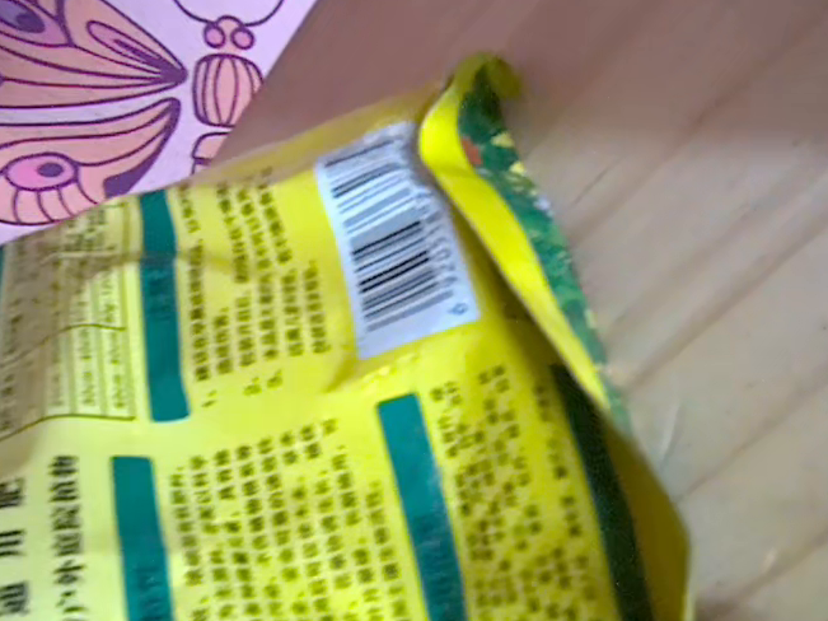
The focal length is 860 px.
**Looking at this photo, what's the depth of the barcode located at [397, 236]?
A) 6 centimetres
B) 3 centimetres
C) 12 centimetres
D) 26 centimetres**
C

